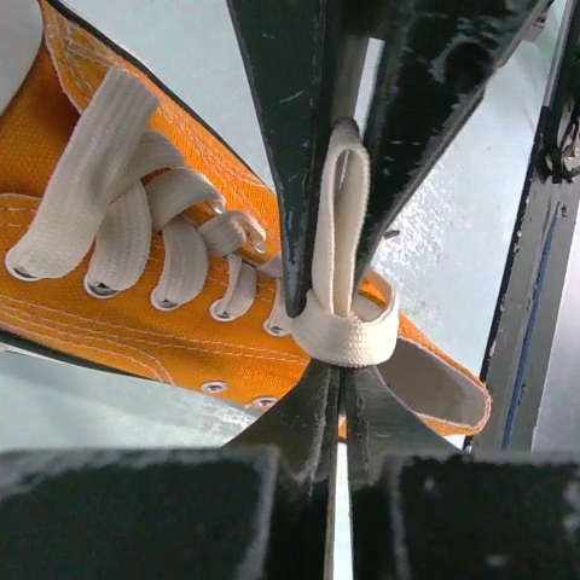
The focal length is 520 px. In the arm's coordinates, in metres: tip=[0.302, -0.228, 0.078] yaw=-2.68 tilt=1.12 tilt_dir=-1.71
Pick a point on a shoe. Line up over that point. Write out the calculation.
Shoe: at (15, 262)
Where the gripper would land: (285, 344)
Gap right in the image ≈ -0.076 m
Gap up in the image ≈ 0.025 m
Image right, in the arm's axes = (cos(yaw), sin(yaw)) = (cos(-2.68), sin(-2.68)) = (-0.895, -0.445)
Image up, in the arm's axes = (-sin(yaw), cos(yaw)) = (0.445, -0.895)
Move = gap right × image right + gap up × image up = -0.076 × (-0.895, -0.445) + 0.025 × (0.445, -0.895) = (0.079, 0.011) m
New position = tip + move = (0.302, -0.228) + (0.079, 0.011) = (0.381, -0.217) m
Distance to move = √(0.079² + 0.011²) = 0.080 m
Lined up already (within 0.02 m)? 0.080 ≥ 0.02, so no
